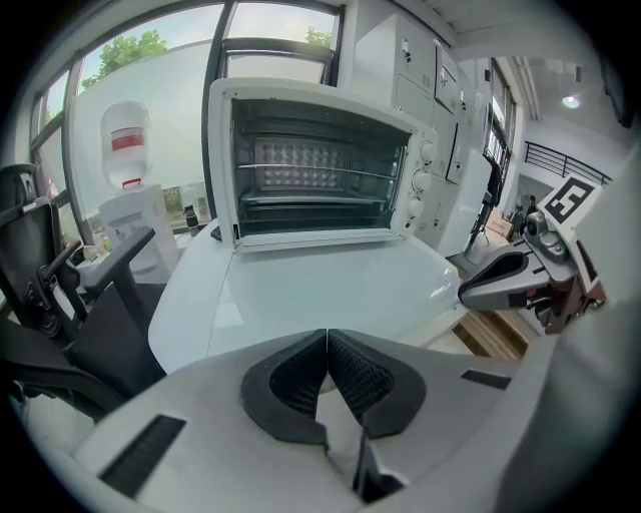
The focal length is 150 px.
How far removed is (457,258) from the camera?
1358 mm

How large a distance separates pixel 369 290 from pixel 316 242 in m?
0.127

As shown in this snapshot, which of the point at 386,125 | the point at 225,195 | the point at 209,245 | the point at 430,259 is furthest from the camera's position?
the point at 430,259

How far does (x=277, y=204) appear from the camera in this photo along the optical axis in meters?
0.270

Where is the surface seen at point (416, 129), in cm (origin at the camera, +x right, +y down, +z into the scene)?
(17.7, -24.2, 21.2)

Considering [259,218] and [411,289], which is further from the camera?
[259,218]

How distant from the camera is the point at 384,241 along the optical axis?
0.355 metres

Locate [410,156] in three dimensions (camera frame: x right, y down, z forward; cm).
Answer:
(17.2, -19.7, 24.4)

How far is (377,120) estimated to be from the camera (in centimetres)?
20.0

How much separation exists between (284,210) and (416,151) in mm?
290

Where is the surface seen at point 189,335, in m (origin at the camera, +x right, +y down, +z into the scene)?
(-0.148, 0.088, 0.124)

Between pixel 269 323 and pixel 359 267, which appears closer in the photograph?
pixel 269 323

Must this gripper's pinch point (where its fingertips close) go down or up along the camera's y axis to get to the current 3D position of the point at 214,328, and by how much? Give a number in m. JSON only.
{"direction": "down", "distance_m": 0.028}

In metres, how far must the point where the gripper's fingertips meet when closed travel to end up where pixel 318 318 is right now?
0.067

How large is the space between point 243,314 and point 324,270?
137mm

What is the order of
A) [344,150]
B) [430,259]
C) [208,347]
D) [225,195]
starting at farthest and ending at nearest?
[344,150], [430,259], [225,195], [208,347]

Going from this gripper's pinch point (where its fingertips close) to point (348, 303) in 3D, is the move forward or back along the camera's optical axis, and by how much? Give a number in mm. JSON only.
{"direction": "forward", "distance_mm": 85}

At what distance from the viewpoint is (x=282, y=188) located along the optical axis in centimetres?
41.8

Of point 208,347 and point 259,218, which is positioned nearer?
point 208,347

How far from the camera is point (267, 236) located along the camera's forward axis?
249 millimetres

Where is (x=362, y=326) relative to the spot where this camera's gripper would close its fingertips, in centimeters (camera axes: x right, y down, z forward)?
(3.8, 2.9, 5.6)

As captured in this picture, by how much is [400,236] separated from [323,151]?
12.89 inches

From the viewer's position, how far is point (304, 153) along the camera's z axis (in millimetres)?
387

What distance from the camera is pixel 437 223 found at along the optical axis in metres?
1.015

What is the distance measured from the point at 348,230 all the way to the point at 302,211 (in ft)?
0.330

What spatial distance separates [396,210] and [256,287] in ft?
1.020

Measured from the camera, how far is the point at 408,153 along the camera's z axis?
0.799 ft
